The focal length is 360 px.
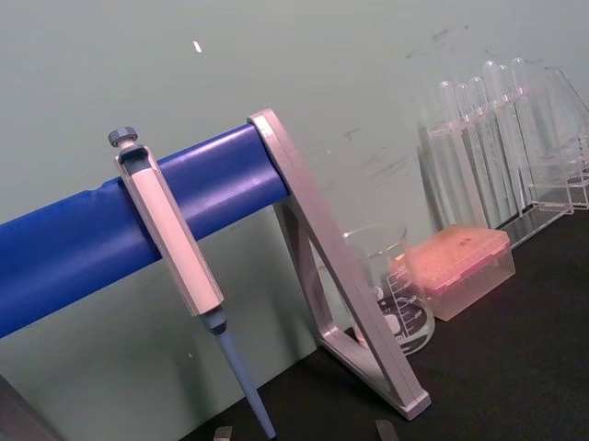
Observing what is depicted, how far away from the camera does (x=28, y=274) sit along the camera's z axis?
0.226 metres

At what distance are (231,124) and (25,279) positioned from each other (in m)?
0.288

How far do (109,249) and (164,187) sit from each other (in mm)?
56

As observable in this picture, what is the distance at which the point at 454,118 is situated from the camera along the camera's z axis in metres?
0.569

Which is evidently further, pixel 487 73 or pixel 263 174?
pixel 487 73

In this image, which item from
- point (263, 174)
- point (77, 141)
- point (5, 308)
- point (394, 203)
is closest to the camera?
point (5, 308)

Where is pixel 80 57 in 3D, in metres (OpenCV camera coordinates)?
(-0.231, -0.169, 0.384)

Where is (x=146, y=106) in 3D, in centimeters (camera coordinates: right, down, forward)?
(-17.1, -12.5, 41.4)

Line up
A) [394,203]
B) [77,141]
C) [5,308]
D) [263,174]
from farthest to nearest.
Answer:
[394,203] → [77,141] → [263,174] → [5,308]

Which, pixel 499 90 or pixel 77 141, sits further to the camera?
pixel 499 90

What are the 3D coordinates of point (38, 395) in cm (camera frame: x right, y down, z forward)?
(-27.4, 19.2, 38.1)

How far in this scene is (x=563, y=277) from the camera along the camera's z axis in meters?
0.458

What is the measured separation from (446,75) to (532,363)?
0.430 metres

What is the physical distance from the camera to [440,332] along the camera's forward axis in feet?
1.458

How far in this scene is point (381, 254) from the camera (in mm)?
410

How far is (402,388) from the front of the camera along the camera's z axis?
0.343 meters

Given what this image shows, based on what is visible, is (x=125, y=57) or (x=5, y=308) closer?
(x=5, y=308)

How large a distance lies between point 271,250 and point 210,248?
79 mm

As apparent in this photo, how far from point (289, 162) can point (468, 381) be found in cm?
28.8

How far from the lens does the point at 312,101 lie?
0.491 meters

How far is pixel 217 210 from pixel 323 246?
98 mm

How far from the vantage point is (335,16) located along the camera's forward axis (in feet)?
1.627

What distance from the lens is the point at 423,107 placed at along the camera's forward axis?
1.844 ft
